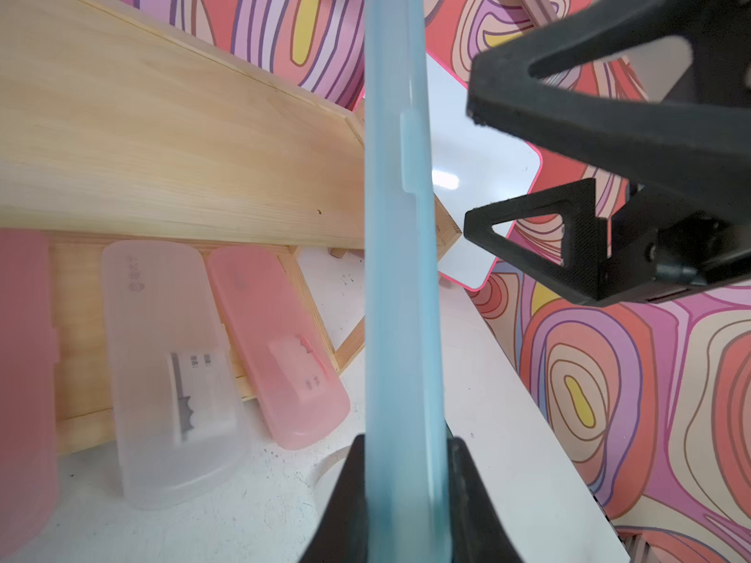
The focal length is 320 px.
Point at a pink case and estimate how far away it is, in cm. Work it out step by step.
Position in the image: (304, 403)
Endpoints: (240, 356), (314, 326)
Size in pixels = sqrt((314 - 240)^2 + (356 - 326)^2) = 80 px
True size: about 7.8 cm
Distance = focal length * true size / size in pixels = 320 * 7.8 / 80 = 31.2 cm
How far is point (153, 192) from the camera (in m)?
0.12
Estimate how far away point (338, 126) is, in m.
0.29
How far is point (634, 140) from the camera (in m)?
0.08
